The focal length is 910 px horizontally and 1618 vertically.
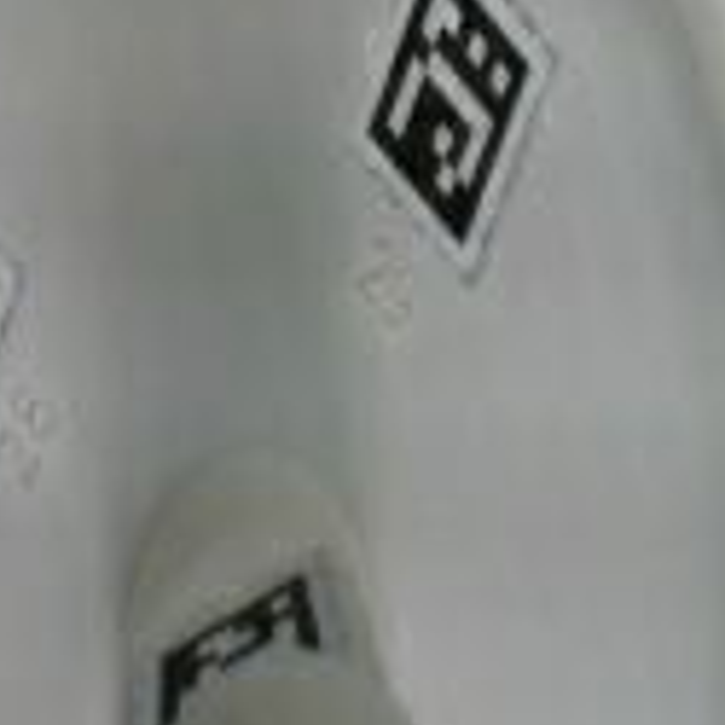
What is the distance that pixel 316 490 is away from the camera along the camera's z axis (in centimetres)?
15.4

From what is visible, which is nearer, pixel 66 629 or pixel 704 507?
pixel 66 629

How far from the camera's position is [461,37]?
5.94 inches

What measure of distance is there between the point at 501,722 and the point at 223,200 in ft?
0.241

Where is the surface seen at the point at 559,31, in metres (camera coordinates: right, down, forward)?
(0.033, -0.031, 0.154)

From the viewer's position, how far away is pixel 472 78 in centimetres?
15.2

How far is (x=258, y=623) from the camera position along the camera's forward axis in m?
0.118

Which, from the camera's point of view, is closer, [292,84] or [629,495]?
[292,84]

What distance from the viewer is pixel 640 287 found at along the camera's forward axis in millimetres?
162

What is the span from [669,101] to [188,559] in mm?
91

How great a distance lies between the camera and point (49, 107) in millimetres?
140

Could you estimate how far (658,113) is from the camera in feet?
0.517

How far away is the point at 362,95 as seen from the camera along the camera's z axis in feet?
0.489

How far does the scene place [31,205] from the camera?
0.141m

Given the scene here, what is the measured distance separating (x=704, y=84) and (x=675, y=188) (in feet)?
0.035

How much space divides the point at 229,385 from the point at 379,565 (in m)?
0.032

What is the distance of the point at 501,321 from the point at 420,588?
30 mm

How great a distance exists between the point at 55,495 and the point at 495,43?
0.083 meters

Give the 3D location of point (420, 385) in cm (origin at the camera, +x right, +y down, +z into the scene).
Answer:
(1.0, 0.2, 15.7)

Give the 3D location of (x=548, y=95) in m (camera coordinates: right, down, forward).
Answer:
(0.031, -0.025, 0.155)
